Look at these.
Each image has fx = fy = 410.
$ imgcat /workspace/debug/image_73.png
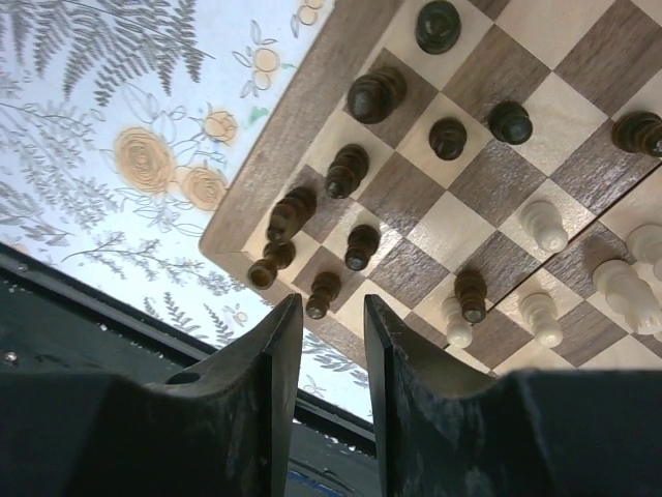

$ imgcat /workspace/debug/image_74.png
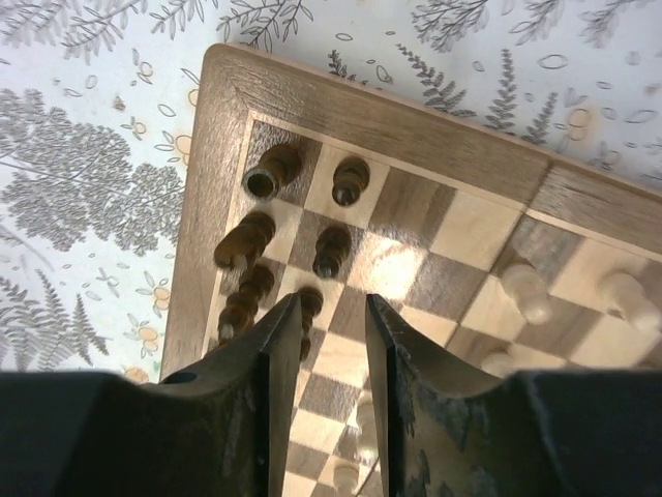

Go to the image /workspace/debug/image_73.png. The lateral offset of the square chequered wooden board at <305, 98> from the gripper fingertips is 0.011 meters to the left.
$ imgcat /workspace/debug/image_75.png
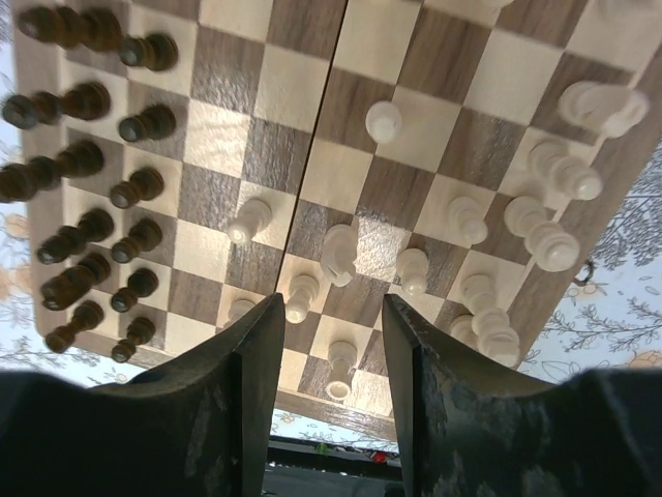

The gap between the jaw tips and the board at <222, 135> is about 0.098 meters.
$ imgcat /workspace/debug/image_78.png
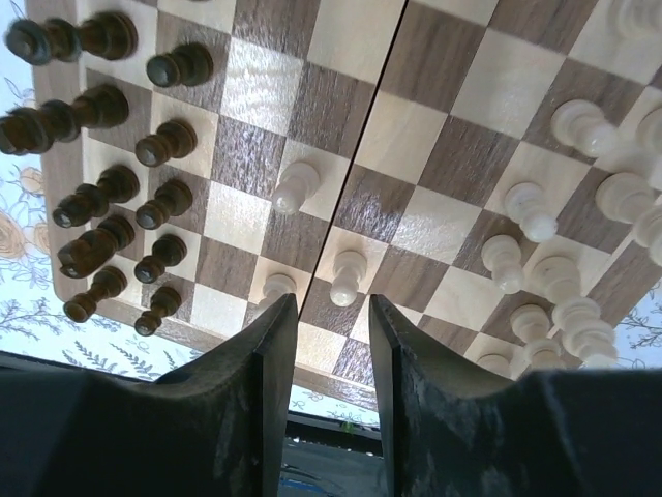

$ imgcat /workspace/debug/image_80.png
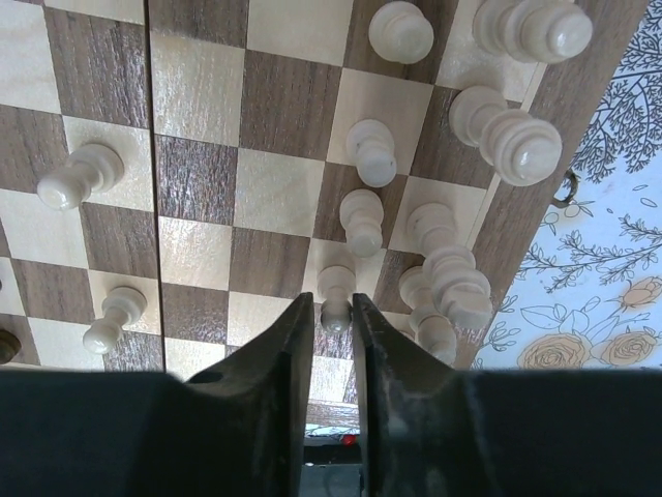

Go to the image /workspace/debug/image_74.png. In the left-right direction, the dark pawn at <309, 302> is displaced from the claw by 0.010 meters to the left.
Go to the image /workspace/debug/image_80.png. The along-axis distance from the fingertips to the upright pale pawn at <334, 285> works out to 0.010 meters.
